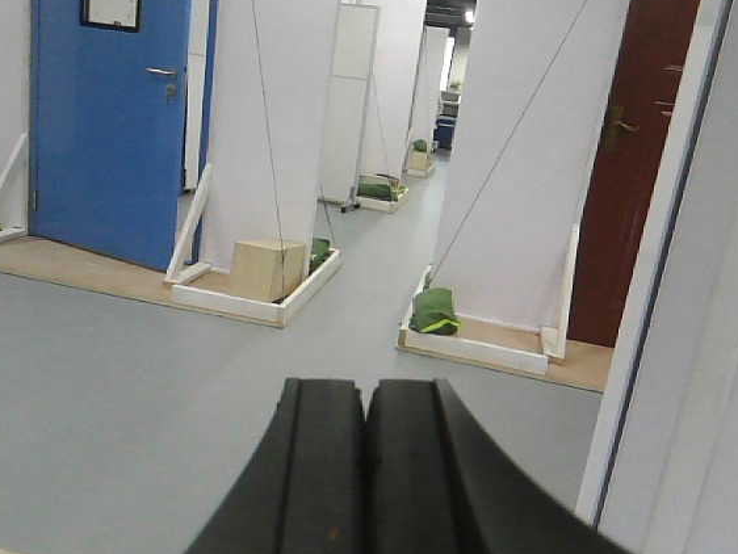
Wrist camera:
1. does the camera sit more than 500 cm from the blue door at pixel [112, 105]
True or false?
false
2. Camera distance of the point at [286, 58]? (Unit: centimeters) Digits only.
313.8
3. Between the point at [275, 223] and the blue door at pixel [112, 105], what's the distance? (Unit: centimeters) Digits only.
99.3
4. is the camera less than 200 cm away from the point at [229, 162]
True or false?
false
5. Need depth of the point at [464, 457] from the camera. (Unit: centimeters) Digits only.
9.2
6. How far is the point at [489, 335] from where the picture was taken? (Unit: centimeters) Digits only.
310.5
